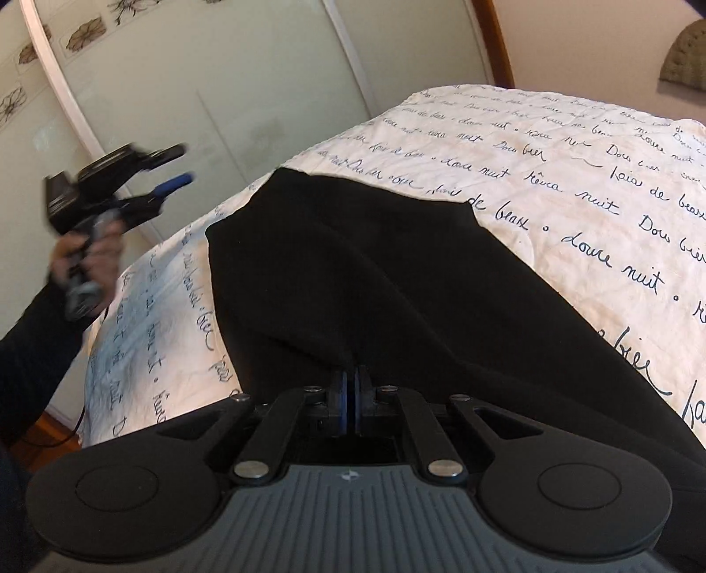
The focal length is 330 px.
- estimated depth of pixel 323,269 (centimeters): 26
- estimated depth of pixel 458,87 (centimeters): 61
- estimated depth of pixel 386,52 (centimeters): 90
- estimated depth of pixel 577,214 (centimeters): 23
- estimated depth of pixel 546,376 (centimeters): 15
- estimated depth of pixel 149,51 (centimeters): 54
